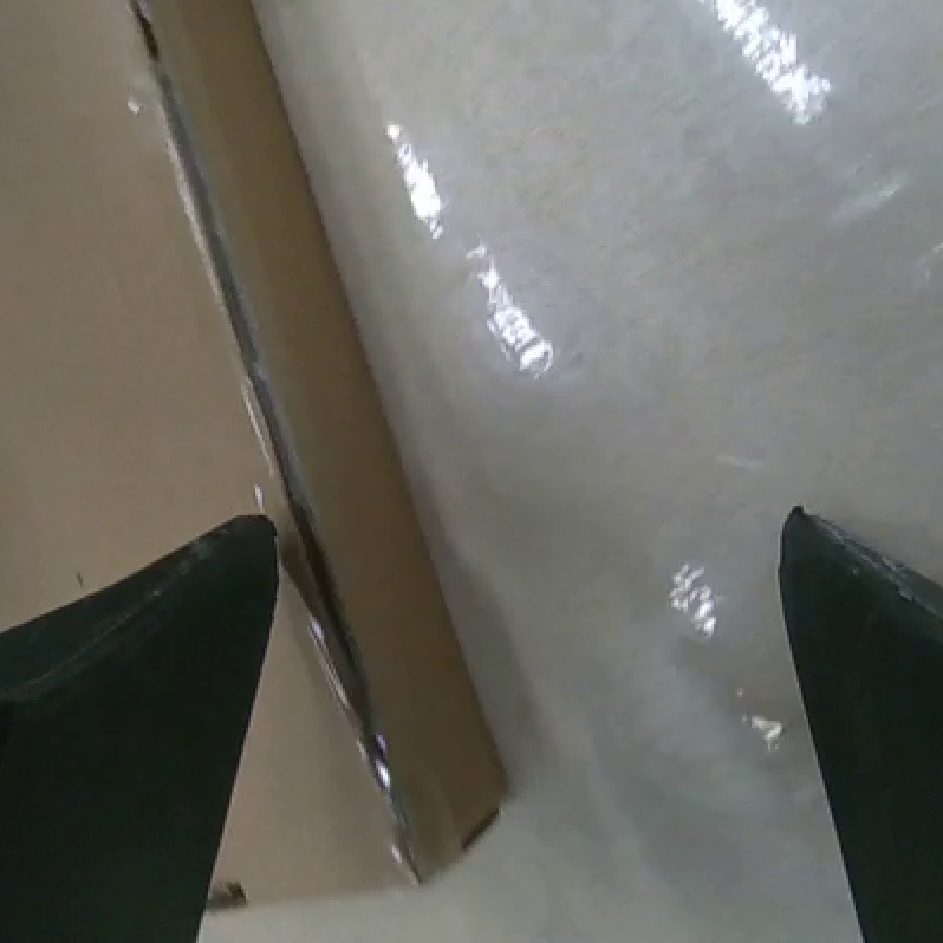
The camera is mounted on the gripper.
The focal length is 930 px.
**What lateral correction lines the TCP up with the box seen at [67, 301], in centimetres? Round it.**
9 centimetres left

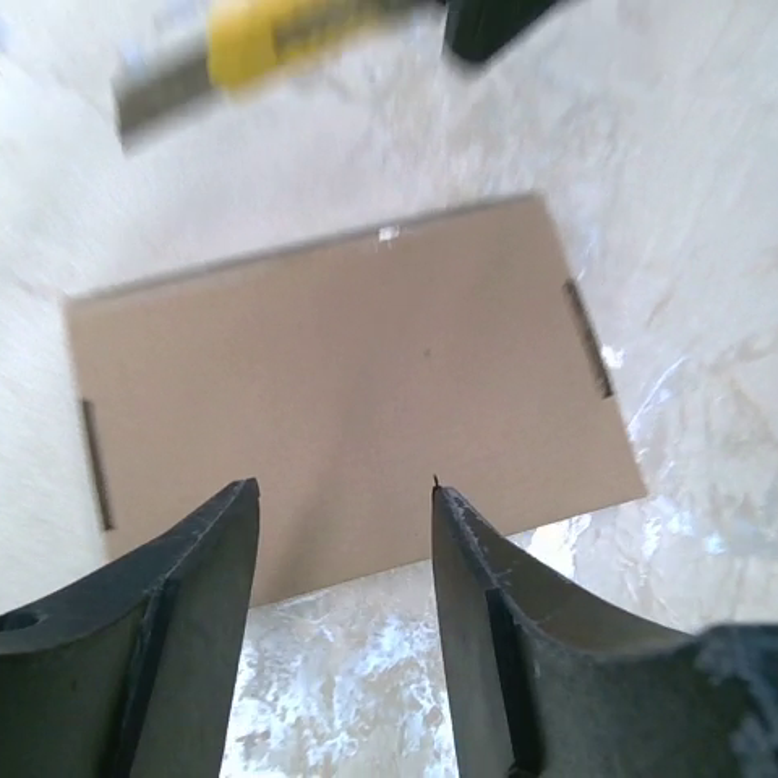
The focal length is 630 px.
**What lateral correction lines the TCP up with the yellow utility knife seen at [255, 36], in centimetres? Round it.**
2 centimetres left

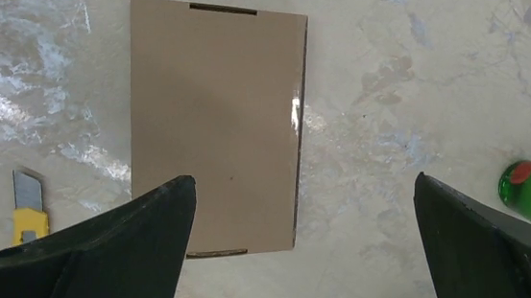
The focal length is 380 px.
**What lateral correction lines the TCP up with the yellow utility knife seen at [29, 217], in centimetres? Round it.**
22 centimetres left

